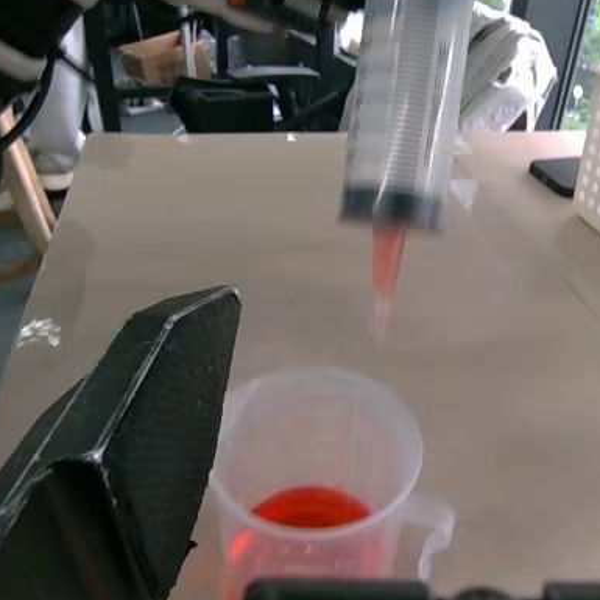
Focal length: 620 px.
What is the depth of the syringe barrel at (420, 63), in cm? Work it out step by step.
Actual span ≈ 4.0 cm
Edge pixels: (360, 56), (462, 69)
Apparent span = √((462 − 360)² + (69 − 56)²) = 103 px
Distance from the camera = focal length × actual span / apparent span = 620 × 4.0 / 103 = 24.1 cm
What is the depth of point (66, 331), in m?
0.38
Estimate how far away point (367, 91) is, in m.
0.24
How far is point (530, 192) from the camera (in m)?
0.57
